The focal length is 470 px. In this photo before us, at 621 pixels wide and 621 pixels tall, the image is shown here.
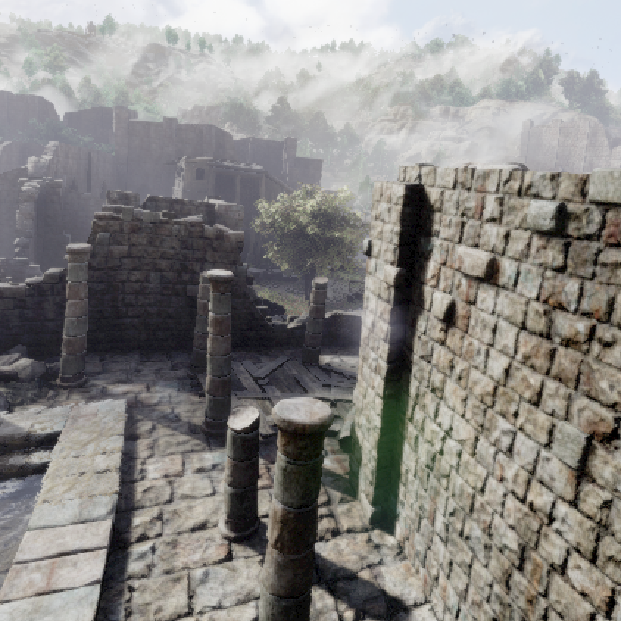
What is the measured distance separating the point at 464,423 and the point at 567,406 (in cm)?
198

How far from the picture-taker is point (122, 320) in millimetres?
17029

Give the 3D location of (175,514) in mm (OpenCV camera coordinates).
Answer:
(-2399, 3659, 9632)

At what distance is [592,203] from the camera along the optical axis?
4758mm

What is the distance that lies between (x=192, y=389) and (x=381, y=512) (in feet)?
23.8

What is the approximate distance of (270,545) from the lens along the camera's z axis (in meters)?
5.51

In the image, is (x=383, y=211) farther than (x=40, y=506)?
No

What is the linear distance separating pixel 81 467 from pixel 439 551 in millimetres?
6934

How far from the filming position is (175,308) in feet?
57.1

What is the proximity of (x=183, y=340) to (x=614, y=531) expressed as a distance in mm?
15153

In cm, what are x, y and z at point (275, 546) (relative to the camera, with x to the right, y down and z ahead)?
(-32, 241, 536)

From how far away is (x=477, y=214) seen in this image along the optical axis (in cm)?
657

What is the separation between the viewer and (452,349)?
23.8 feet

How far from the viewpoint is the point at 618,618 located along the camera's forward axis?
475cm

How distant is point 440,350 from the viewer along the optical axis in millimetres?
7542

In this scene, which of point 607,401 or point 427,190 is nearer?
point 607,401

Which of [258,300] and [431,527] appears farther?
[258,300]

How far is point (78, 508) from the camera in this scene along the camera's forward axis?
9.16 m

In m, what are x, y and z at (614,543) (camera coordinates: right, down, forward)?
(3.06, 2.32, 4.75)

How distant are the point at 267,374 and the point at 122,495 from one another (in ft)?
19.5

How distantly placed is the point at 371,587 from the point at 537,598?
318 centimetres

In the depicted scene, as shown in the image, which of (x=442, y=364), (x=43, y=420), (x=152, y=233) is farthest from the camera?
(x=152, y=233)

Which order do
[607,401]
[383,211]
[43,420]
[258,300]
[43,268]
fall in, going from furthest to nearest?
[43,268] > [258,300] > [43,420] > [383,211] > [607,401]
